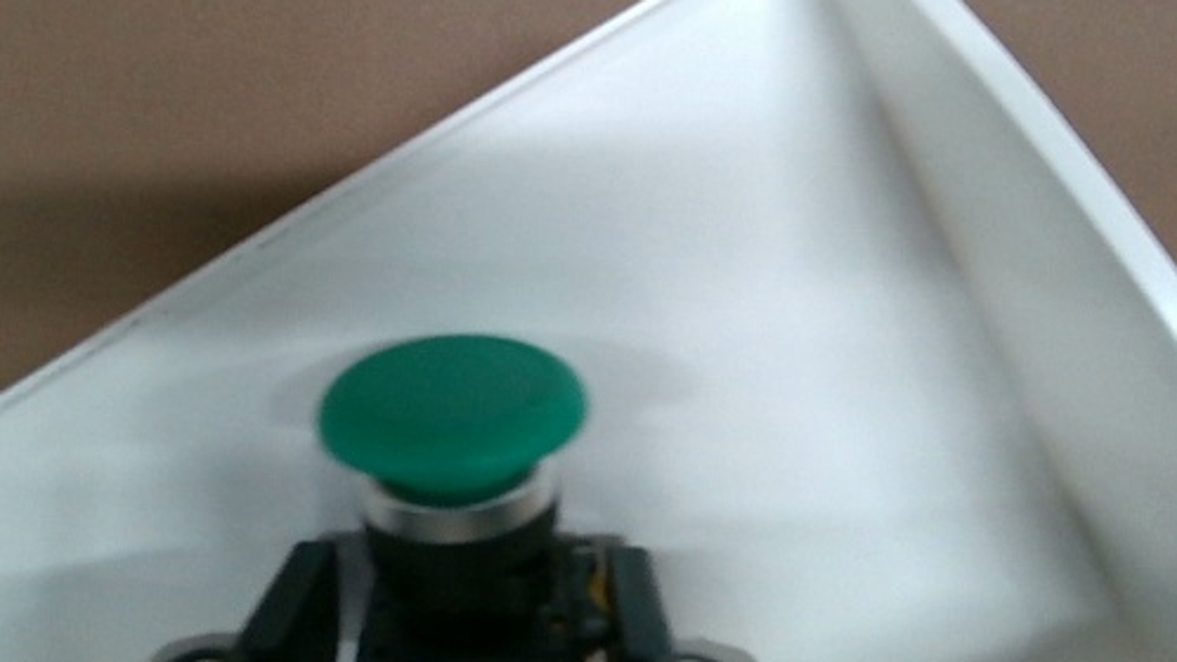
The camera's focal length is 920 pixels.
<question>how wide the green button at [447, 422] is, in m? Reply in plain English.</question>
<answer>The real-world width of the green button at [447, 422] is close to 0.040 m.</answer>
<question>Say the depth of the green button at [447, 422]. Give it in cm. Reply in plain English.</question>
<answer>The camera is separated from the green button at [447, 422] by 13.9 cm.</answer>
